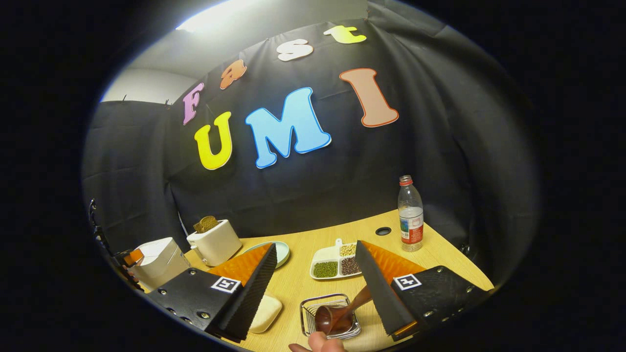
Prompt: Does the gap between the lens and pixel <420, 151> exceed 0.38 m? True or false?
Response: True.

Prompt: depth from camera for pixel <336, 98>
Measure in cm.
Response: The camera is 52.3 cm from pixel <336, 98>.

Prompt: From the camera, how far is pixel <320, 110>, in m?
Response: 0.545 m or so.

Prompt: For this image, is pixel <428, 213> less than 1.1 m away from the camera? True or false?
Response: True.

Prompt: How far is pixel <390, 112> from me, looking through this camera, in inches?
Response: Maybe 19.3 in.

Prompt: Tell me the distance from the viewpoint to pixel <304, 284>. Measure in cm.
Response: It's 31.7 cm away.

